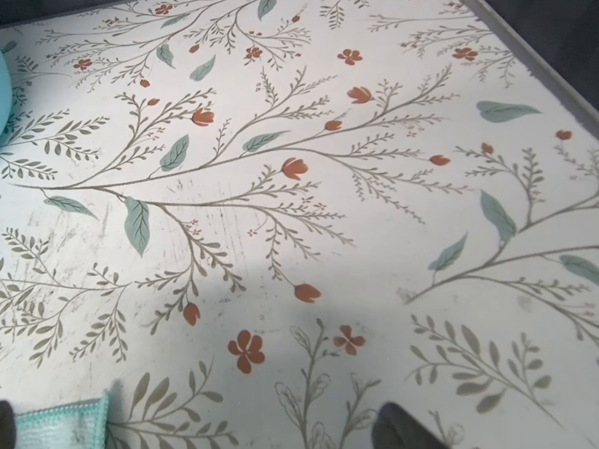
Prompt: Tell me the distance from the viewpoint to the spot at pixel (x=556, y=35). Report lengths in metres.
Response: 0.343

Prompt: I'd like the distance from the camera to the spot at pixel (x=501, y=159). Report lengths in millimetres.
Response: 250

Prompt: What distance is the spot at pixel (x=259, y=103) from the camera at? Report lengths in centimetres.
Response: 26.2

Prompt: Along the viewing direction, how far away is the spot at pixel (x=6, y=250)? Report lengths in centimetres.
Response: 17.7

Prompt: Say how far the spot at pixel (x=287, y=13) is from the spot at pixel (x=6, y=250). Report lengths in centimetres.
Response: 28.9

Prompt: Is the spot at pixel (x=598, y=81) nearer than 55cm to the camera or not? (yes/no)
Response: Yes.

